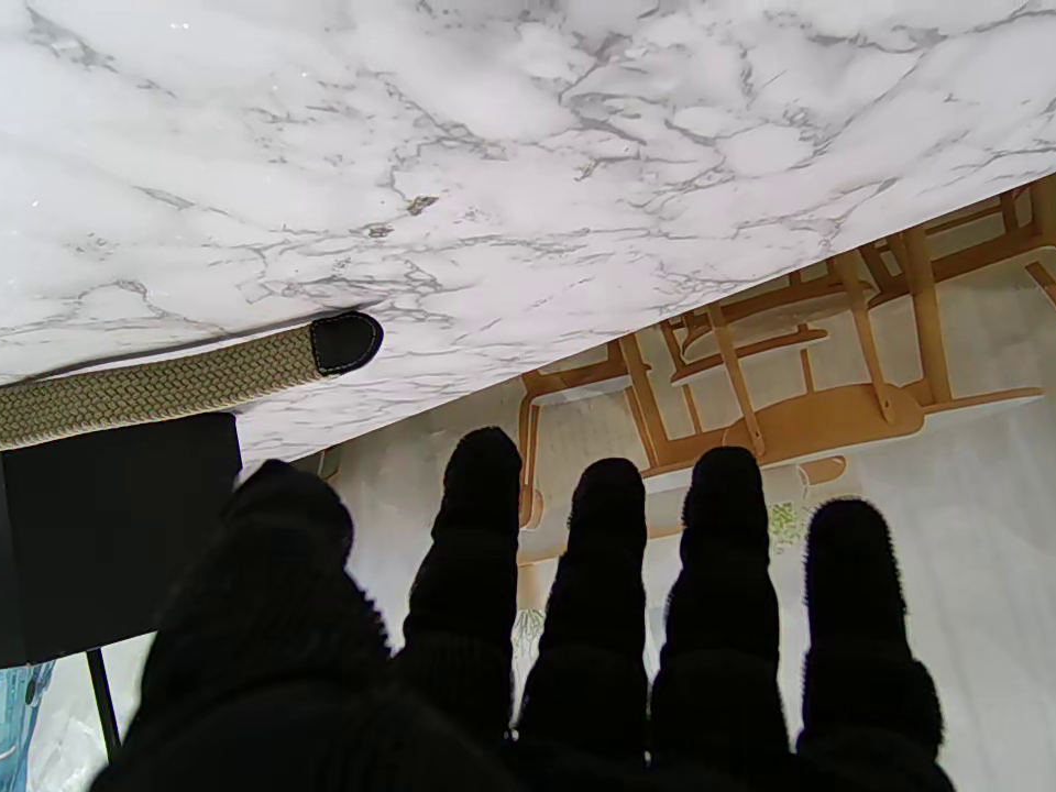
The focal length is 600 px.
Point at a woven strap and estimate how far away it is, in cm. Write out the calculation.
Position in the image: (13, 416)
Endpoints: (127, 366), (138, 423)
Size in pixels = sqrt((138 - 127)^2 + (423 - 366)^2) = 58 px
Real size ≈ 2.9 cm
Distance = focal length * real size / size in pixels = 600 * 2.9 / 58 = 30.0 cm
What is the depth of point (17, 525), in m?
0.338
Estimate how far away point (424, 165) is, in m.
0.203
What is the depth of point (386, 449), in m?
0.792
